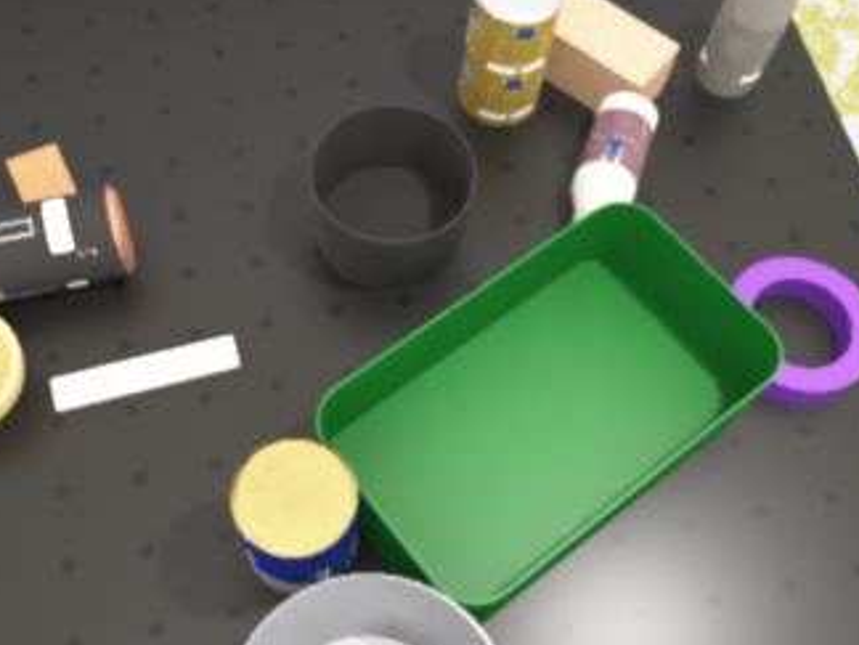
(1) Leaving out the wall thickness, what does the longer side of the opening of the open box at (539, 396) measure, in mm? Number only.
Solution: 287
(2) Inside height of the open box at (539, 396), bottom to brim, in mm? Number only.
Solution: 76
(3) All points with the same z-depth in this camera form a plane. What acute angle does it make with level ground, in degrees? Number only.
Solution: 29
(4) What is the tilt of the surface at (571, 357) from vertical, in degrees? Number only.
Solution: 90
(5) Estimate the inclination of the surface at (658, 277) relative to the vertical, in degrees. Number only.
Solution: 0
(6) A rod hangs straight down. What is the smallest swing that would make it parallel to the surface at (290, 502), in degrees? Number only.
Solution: 90
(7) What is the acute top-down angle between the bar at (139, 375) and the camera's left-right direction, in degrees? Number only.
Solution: 18
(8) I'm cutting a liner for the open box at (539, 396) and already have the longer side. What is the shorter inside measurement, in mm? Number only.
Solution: 166
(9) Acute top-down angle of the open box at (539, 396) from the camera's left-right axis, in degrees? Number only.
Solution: 39
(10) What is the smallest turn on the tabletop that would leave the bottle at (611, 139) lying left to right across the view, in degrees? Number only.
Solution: 71
